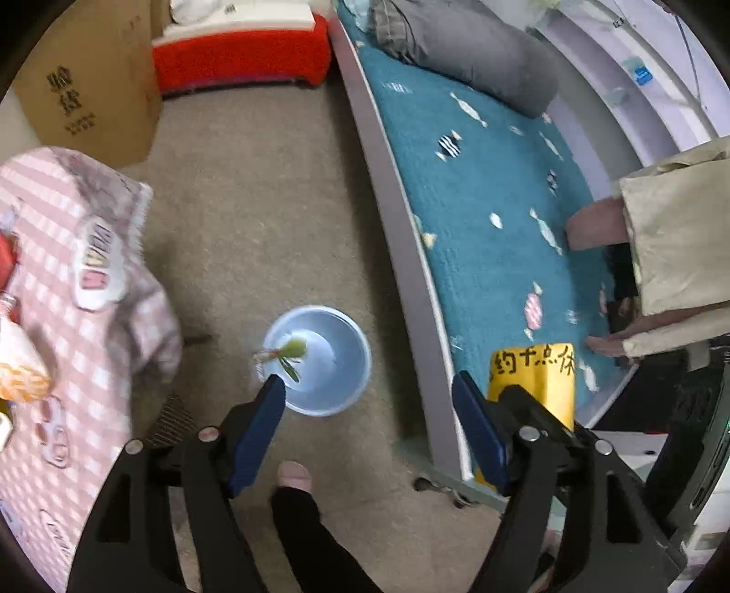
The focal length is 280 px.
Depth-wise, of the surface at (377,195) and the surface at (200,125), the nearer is the surface at (377,195).
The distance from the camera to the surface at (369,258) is 98.4 centimetres.
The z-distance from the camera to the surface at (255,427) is 8.4 centimetres.
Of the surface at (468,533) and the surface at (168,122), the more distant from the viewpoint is the surface at (468,533).
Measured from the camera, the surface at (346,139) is 106.1 centimetres away.
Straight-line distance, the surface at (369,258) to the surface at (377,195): 29.6 centimetres.
